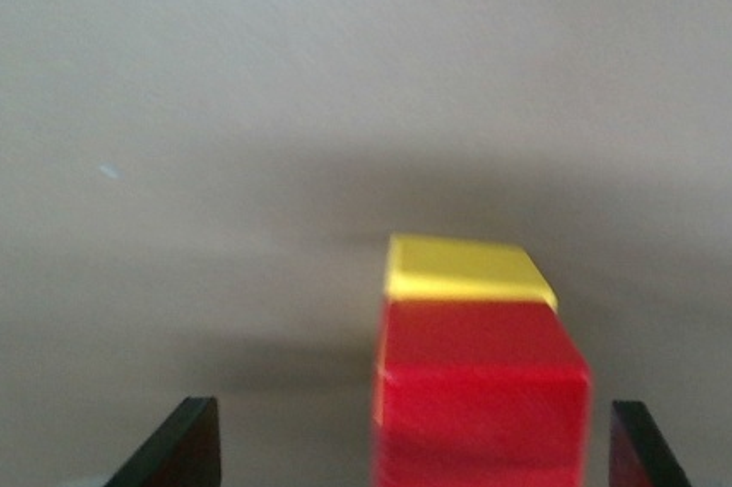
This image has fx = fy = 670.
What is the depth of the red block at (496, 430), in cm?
15.6
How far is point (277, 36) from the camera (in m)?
0.228
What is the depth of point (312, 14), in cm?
22.8
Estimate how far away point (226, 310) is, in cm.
24.1
